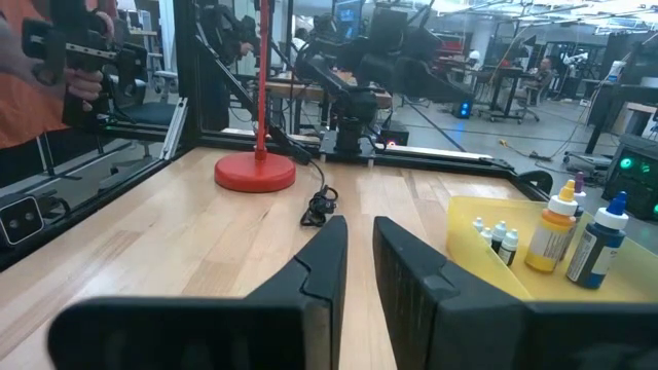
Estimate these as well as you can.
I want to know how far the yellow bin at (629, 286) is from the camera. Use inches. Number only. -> 15.9
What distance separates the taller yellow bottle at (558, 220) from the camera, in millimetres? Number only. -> 397
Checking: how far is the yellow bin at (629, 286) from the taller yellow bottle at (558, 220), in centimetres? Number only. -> 12.2
